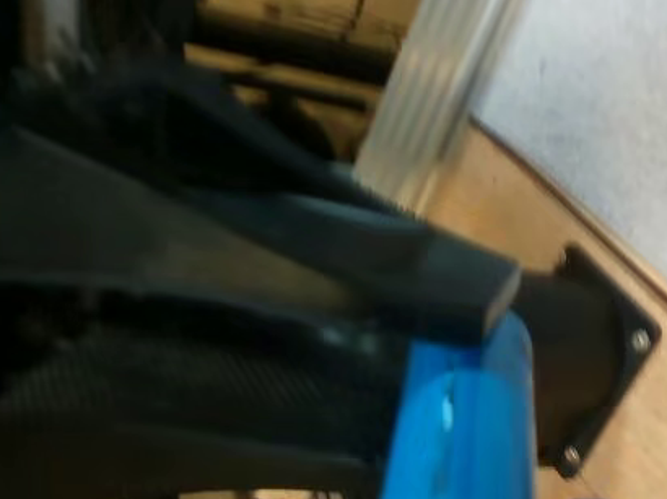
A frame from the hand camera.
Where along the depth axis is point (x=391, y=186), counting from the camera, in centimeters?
Approx. 65.1 cm
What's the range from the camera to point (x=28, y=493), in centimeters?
Approx. 15.8 cm
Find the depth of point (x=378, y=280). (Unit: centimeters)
Approx. 13.7 cm
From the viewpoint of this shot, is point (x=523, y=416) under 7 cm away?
No
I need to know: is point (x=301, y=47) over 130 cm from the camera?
Yes
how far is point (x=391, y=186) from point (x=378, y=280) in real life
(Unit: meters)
Approx. 0.517 m
